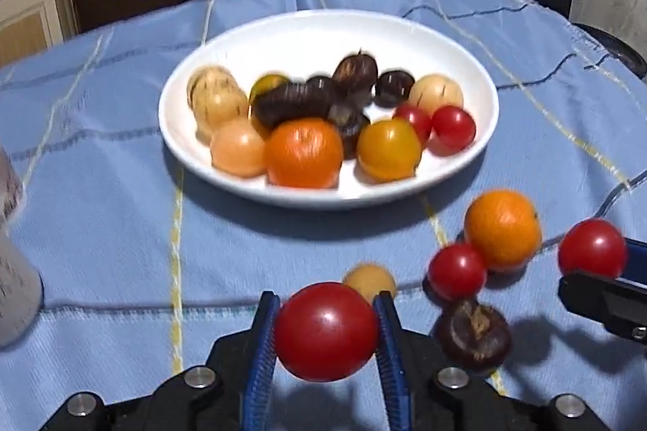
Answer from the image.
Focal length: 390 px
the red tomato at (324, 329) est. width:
1.1 in
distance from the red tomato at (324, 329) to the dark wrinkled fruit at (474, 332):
3.8 in
